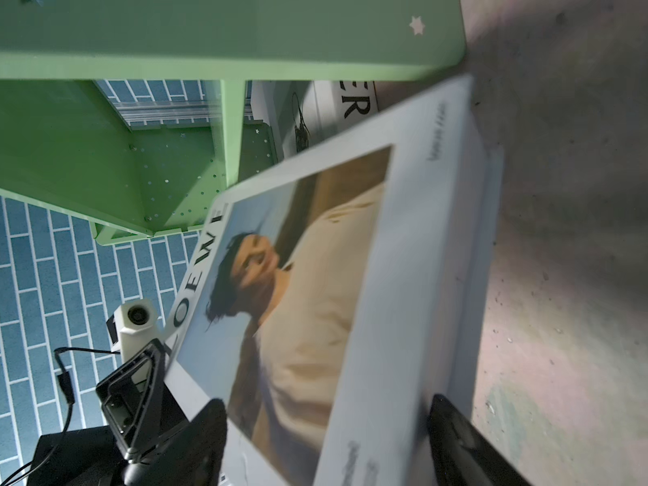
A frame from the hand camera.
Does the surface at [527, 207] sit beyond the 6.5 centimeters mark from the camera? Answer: yes
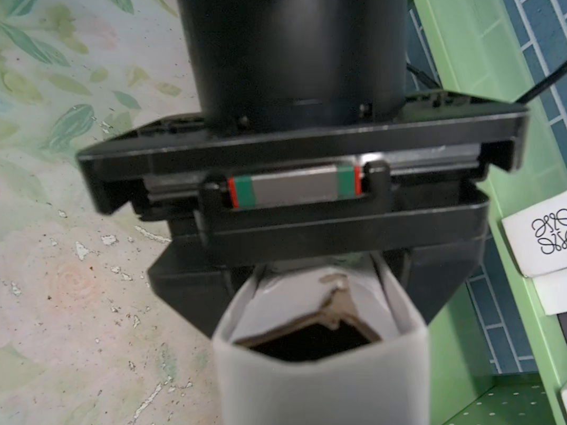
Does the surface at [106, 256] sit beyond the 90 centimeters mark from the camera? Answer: no
